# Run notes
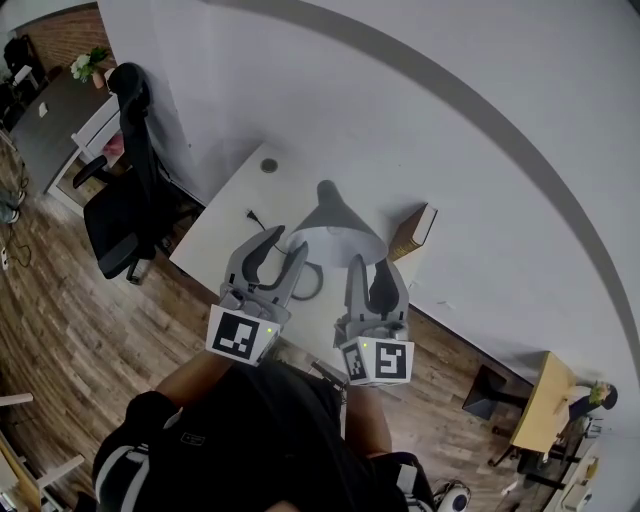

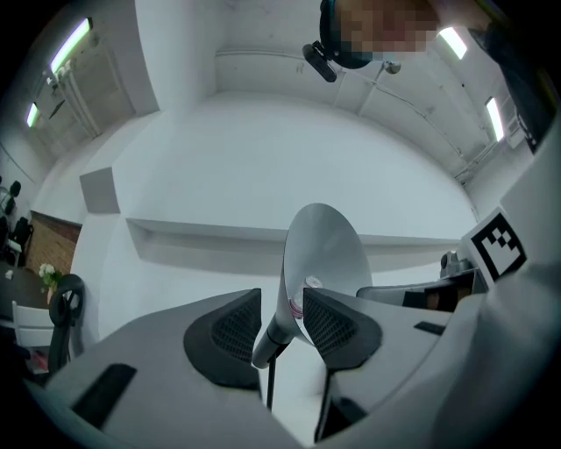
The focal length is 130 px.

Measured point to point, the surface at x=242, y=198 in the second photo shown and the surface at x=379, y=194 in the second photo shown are 0.716 m apart.
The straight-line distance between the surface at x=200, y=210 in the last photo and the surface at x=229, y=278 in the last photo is 0.299 m.
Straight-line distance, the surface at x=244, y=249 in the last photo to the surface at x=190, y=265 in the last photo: 0.260 m.
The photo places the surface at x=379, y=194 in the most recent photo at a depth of 0.631 m.
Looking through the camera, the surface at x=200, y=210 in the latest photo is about 0.448 m away.
